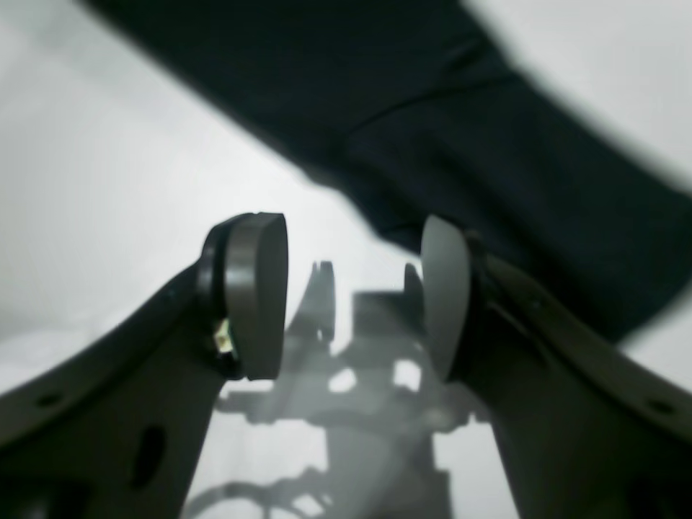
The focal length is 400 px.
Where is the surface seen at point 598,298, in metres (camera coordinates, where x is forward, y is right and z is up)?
(0.200, 0.129, -0.020)

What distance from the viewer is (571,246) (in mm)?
194

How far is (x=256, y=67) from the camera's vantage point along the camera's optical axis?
204 millimetres

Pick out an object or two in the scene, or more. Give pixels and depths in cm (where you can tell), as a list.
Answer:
- t-shirt (465, 145)
- table (33, 179): 20.1 cm

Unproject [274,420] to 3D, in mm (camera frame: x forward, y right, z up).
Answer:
(226, -40, -92)

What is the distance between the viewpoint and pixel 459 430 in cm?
23.2

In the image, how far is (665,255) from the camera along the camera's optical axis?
0.223 metres

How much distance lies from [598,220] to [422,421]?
0.484 feet

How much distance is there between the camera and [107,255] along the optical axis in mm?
207

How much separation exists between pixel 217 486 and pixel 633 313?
10.03 inches

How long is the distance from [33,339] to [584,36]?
1.101 ft

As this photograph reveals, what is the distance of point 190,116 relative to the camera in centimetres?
20.2

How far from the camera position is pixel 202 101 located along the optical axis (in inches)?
7.95

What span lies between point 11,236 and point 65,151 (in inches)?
2.09

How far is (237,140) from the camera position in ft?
0.672
